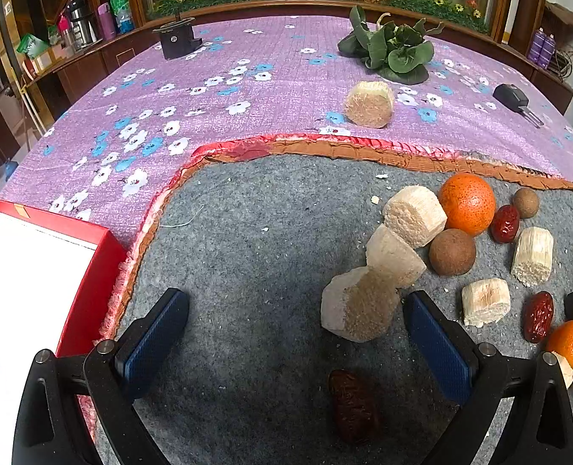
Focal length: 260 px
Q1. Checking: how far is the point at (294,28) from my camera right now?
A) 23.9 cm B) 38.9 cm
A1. B

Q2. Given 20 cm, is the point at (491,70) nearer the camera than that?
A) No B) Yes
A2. A

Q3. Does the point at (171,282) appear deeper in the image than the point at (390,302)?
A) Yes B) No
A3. A

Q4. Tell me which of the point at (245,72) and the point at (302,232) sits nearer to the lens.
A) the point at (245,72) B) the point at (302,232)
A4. B

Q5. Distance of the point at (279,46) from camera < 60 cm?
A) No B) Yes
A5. B

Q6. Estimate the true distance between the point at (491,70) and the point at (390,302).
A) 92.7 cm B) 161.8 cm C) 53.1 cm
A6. C

